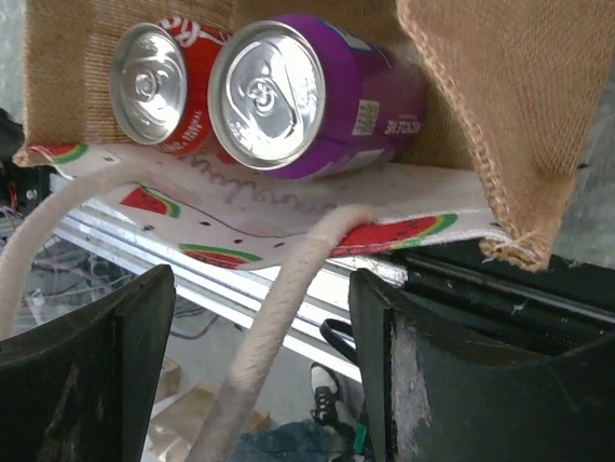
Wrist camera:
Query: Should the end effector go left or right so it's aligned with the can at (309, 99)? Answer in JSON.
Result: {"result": "right"}
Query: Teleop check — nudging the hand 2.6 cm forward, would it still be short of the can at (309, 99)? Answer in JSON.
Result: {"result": true}
